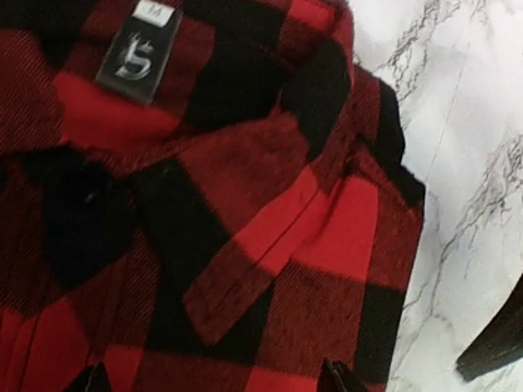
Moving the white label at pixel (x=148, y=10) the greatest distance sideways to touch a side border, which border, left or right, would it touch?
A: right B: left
A

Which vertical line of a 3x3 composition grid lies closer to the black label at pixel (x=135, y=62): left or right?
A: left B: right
A

